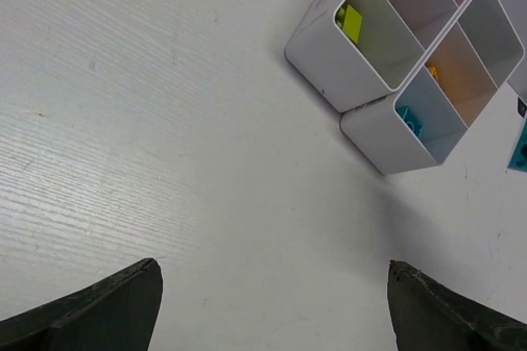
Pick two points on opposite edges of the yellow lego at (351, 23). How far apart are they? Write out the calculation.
Actual size ≈ 2.5 cm
Endpoints: (339, 10), (359, 31)
Apparent size = √((359 - 339)² + (31 - 10)²) = 29 px
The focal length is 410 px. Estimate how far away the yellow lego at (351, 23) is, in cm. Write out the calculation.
Distance = focal length · actual size / apparent size = 410 · 2.5 / 29 = 35.3 cm
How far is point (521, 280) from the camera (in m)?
0.685
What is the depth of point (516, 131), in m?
0.729
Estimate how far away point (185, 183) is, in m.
0.321
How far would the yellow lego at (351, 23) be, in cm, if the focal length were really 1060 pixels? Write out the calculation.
Distance = focal length · actual size / apparent size = 1060 · 2.5 / 29 = 91.4 cm
